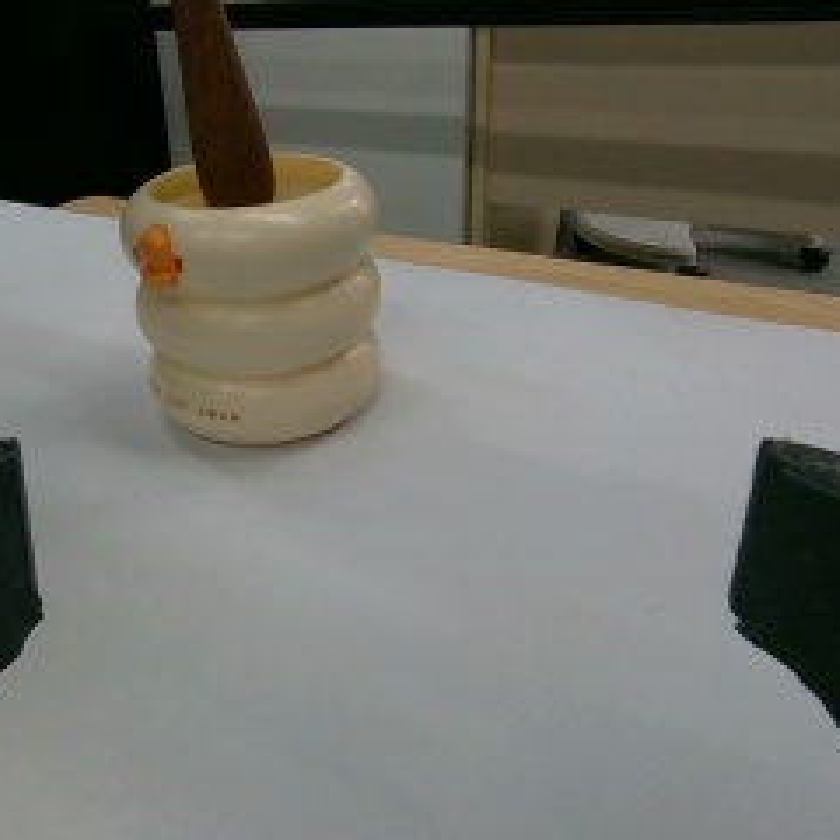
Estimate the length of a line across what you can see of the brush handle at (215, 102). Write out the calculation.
Real size ~ 2.4 cm
Edge pixels: (188, 107), (250, 97)
Size in the image = sqrt((250 - 188)**2 + (107 - 97)**2) = 63 px
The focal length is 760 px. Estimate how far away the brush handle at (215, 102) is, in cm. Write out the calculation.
Depth = focal length * real size / size in the image = 760 * 2.4 / 63 = 29.0 cm
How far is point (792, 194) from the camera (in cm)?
124.3
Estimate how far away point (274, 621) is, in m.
0.238
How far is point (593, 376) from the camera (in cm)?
35.2
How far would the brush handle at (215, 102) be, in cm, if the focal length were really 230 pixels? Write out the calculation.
Depth = focal length * real size / size in the image = 230 * 2.4 / 63 = 8.8 cm
